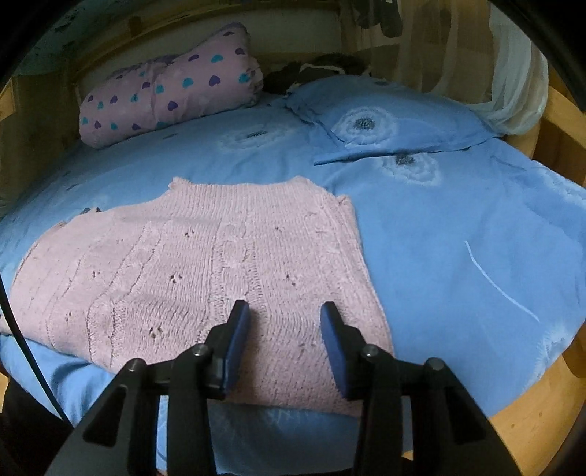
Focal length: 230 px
the blue pillow at (385, 114) distance from lens = 12.2 in.
blue bed sheet pixel = (458, 256)
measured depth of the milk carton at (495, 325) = No milk carton in this image.
the spot at pixel (434, 330) depth (from camera) = 4.7 in.
